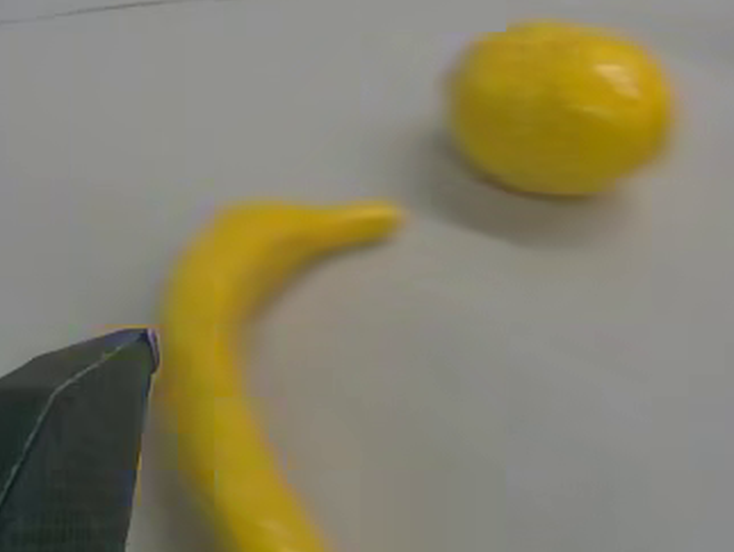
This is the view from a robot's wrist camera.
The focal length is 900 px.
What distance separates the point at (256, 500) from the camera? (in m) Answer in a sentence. The point at (256, 500) lies at roughly 0.197 metres from the camera.
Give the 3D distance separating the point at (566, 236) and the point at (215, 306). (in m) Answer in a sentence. Taking depth into account, the point at (566, 236) and the point at (215, 306) are 0.113 metres apart.
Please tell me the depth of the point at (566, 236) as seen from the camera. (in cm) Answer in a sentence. Looking through the camera, the point at (566, 236) is about 28.0 centimetres away.
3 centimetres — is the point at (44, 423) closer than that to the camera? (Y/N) N.
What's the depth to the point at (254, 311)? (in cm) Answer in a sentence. The distance between the lens and the point at (254, 311) is 26.1 centimetres.
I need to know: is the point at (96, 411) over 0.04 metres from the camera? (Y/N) Y.
